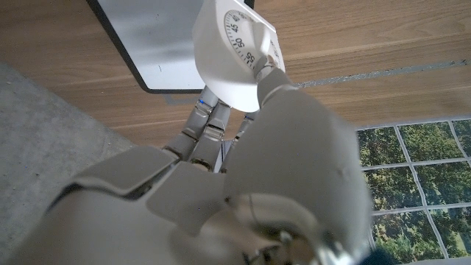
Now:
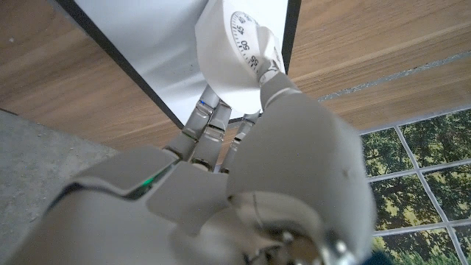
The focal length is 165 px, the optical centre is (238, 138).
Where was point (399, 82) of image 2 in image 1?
[339, 87]
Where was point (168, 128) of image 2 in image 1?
[130, 86]
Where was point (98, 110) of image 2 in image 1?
[50, 43]
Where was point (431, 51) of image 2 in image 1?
[359, 63]
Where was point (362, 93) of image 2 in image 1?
[311, 90]
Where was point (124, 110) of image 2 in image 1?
[82, 52]
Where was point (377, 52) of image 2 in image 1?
[320, 51]
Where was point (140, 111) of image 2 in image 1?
[100, 57]
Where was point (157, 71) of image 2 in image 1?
[122, 11]
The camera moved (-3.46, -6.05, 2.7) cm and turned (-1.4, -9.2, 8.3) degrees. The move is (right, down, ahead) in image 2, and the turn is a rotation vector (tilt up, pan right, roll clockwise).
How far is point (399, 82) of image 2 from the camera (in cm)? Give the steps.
Same point in image 1: (339, 87)
Lens distortion: small
Without the rotation = (339, 87) rotated by (1.4, 9.2, -8.3) degrees = (371, 58)
Parallax in x = 371 - 399 = -28 px
Pixels from centre = 371 - 238 = 133 px
Depth = (focal length * move right - pixels from centre * move ahead) / parallax = (165 * (-3.46) - 133 * 2.7) / (-28) = (-570.9 - 359.1) / (-28) = -930 / (-28) = 33.2 cm
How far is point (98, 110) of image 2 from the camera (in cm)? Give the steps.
Same point in image 1: (50, 43)
Lens distortion: small, but non-square pixels can throw off triangulation
Depth by eye: about 27.3 cm
